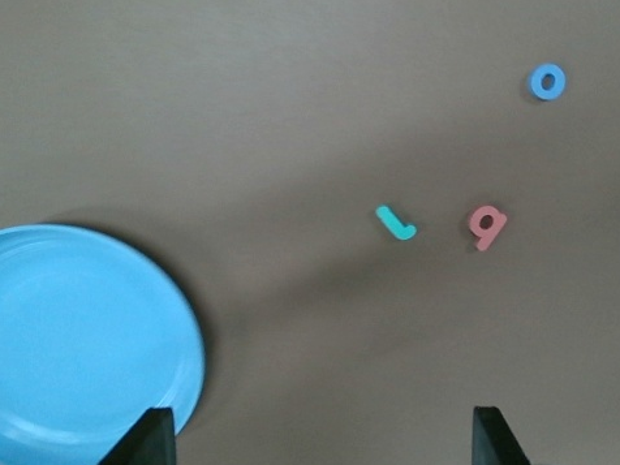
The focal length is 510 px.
**How far off is the spot at (423,190) from whoever took this picture in inches?**
14

**For this image, determine the depth of the spot at (593,295). Measure in inches.**
15

**What distance separates the spot at (394,301) from the camera in inches?**
15

**What's the range from the camera to the spot at (373,262) in inches?**
15

**Looking at this photo, what's the depth of the spot at (196,354) in inches?**
15

